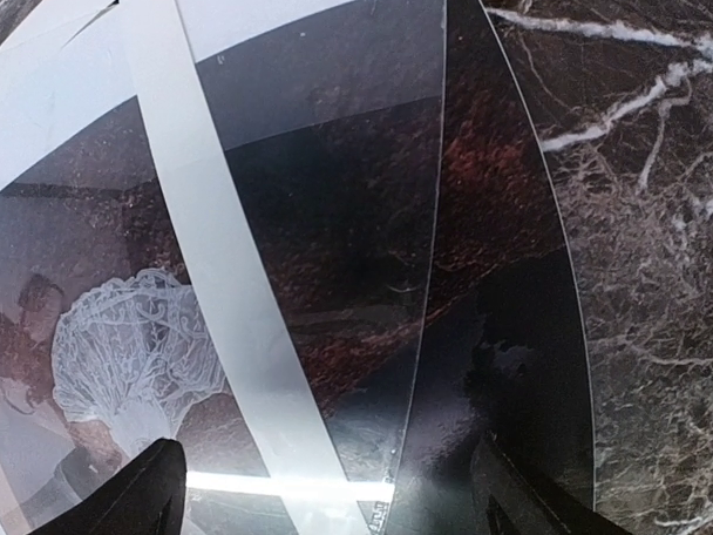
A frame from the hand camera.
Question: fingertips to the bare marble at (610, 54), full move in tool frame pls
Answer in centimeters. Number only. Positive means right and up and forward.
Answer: [+8.6, +10.5, +4.7]

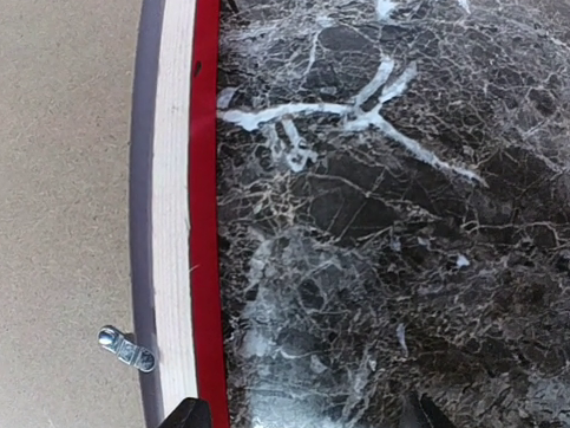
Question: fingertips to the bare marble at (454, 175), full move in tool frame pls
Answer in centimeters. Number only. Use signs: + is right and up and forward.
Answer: [+4.9, +4.3, +5.8]

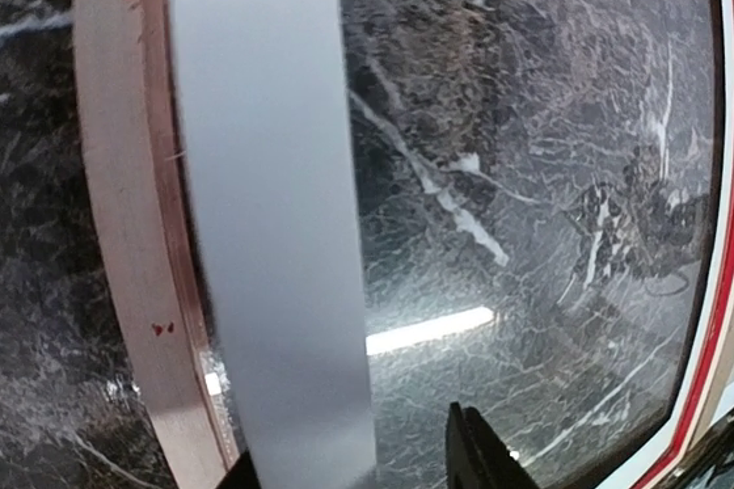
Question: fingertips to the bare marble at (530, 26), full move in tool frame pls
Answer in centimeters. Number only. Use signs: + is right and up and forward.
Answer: [+5.5, +8.2, +9.2]

